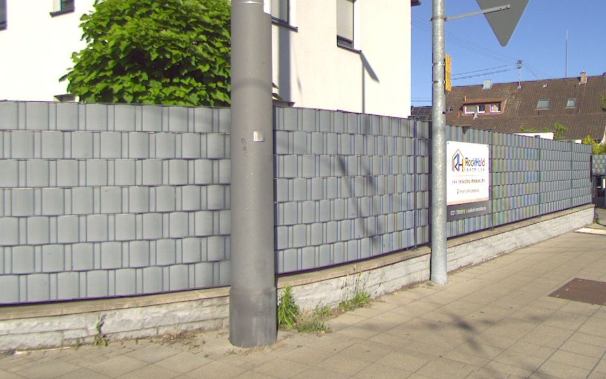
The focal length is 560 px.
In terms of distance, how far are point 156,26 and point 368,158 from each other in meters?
2.58

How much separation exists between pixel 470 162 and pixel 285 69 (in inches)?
213

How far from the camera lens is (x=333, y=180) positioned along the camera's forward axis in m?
5.25

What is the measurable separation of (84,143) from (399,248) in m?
3.59

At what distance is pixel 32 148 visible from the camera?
4122 mm

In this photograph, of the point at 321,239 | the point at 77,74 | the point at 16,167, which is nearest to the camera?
the point at 16,167

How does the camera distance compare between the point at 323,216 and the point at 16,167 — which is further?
the point at 323,216

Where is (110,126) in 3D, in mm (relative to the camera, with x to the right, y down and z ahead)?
(-1438, -456, 4257)

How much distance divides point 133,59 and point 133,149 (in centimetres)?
230

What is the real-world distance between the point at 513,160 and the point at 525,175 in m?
0.63

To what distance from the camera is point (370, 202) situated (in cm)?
570

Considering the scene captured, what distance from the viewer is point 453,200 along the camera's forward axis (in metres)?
7.21

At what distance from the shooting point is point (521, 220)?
957cm

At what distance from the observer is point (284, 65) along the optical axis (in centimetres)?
1183

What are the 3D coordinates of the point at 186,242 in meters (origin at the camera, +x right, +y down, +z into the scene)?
(-0.91, 0.40, 4.51)

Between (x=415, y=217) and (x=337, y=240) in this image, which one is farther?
(x=415, y=217)

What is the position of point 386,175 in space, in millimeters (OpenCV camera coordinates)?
(879, -147, 5903)

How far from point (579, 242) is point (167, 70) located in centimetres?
770

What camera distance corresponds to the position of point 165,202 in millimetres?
4403

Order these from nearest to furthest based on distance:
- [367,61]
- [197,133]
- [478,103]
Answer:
[197,133]
[367,61]
[478,103]

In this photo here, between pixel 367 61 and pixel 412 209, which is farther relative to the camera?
pixel 367 61

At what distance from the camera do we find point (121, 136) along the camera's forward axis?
169 inches

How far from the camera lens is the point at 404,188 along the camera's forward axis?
623 cm
